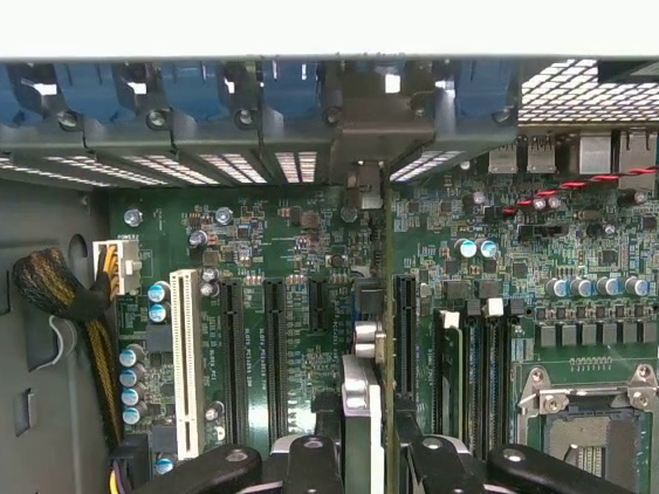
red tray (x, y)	No red tray in view.
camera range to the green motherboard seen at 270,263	21.9 cm.
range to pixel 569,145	20.3 cm.
